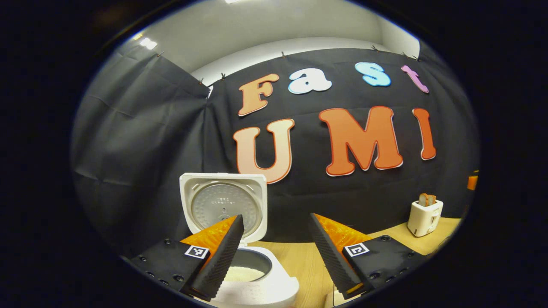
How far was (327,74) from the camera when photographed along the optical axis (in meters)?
0.624

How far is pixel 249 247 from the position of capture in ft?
1.156

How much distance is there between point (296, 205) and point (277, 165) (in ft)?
0.772

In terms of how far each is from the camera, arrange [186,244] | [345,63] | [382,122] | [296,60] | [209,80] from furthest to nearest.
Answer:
[209,80] > [296,60] > [345,63] > [382,122] > [186,244]

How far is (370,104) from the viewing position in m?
0.498

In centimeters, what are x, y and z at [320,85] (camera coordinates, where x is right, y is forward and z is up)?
(26.1, 62.5, 43.7)

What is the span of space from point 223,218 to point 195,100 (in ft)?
3.439

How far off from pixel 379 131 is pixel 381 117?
0.082 m

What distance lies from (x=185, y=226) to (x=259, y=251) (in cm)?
52.3

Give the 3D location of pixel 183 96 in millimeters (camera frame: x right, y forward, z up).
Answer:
(-690, 792, 522)

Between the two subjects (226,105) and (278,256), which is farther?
(226,105)

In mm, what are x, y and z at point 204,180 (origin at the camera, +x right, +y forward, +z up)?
(-187, 337, -77)

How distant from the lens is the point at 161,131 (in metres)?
0.587

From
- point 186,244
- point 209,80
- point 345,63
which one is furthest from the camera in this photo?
point 209,80

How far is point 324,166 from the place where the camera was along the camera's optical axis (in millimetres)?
563

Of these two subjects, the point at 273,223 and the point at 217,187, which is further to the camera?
the point at 273,223

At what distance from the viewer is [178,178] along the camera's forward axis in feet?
2.112

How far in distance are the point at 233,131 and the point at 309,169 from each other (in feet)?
1.714

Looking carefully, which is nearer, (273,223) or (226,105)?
(273,223)

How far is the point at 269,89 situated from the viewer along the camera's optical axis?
0.761 m

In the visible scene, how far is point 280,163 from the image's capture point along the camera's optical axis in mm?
635

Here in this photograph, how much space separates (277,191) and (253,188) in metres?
0.293

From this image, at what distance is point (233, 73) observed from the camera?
3.307ft
